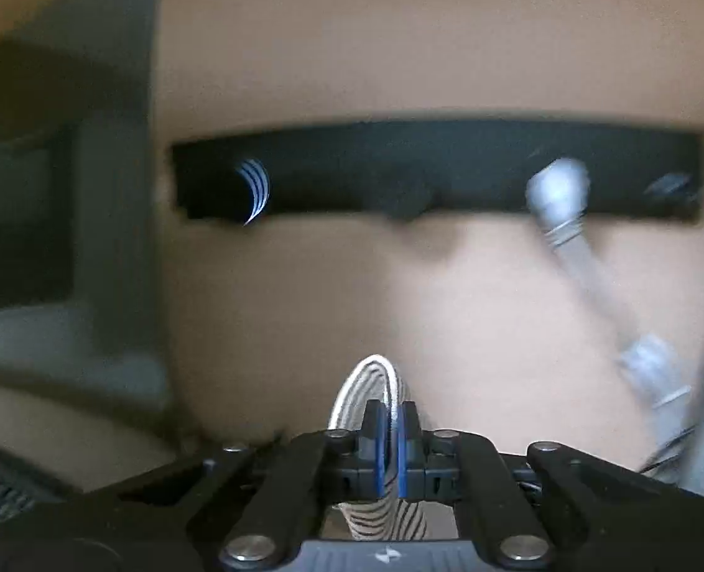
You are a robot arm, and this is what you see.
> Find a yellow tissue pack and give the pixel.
I can't answer that: there isn't a yellow tissue pack in the photo.
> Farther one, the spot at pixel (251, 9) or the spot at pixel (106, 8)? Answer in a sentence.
In terms of distance to the camera, between the spot at pixel (251, 9) and the spot at pixel (106, 8) the larger belongs to the spot at pixel (251, 9).
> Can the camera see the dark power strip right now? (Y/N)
Y
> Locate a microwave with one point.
I can't tell, because I don't see any microwave.
